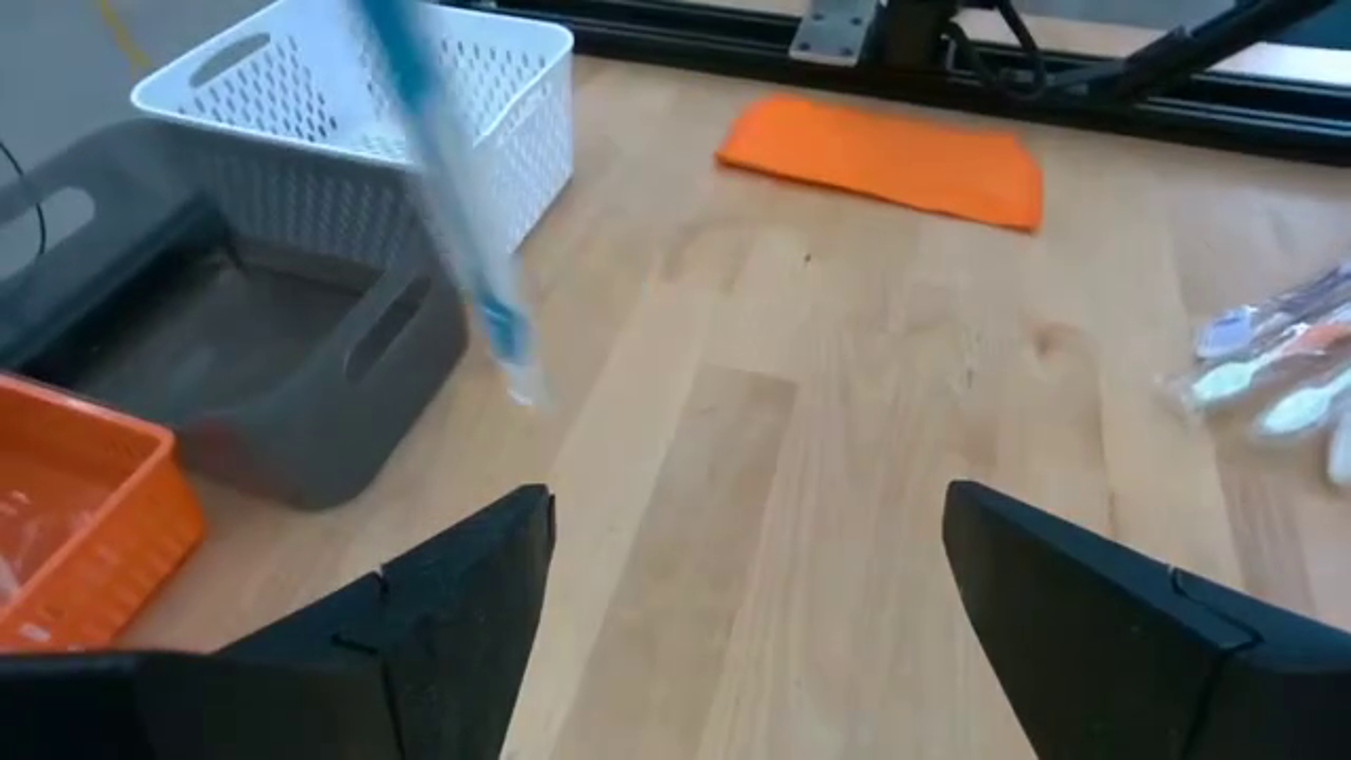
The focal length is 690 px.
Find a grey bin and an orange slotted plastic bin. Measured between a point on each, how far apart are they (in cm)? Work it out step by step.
Grey bin: at (241, 309), depth ~ 36.5 cm
Orange slotted plastic bin: at (115, 562), depth ~ 23.7 cm
Gap in the image plane ~ 11.0 cm
Depth gap = 36.5 - 23.7 = 12.8 cm
Distance = sqrt(gap in the image plane**2 + depth gap**2) = sqrt(11.0**2 + 12.8**2) = 16.9 cm
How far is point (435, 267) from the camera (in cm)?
29.3
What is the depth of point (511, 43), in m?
0.40
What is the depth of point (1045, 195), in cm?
42.0
